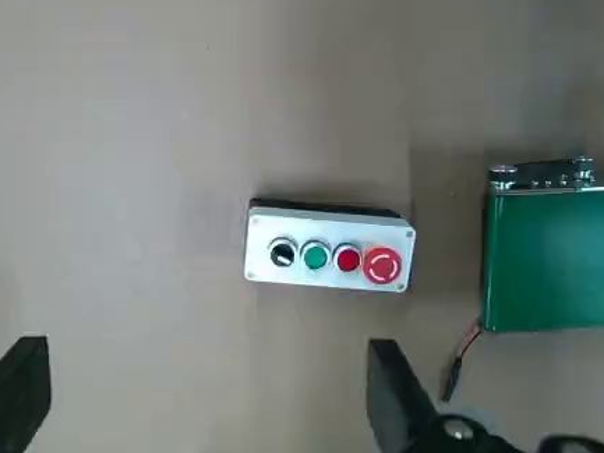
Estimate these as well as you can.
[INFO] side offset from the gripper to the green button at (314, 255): Right by 8 cm
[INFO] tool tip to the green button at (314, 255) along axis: 38 cm
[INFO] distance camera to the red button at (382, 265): 54 cm
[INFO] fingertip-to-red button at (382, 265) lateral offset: Right by 14 cm
